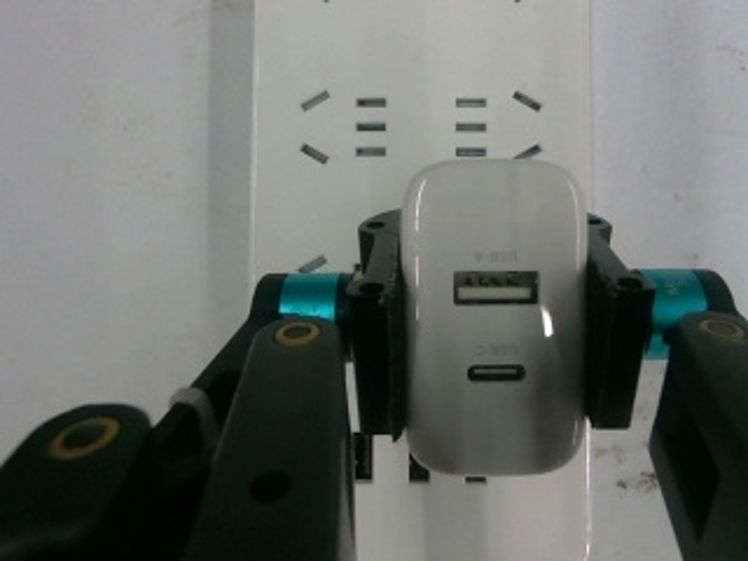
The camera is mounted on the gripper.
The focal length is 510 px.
true width of the white plug adapter: 3.1 cm
longest extent of the white plug adapter: 5.6 cm
nearest to cam (the white plug adapter|the power strip at x=403, y=85): the white plug adapter
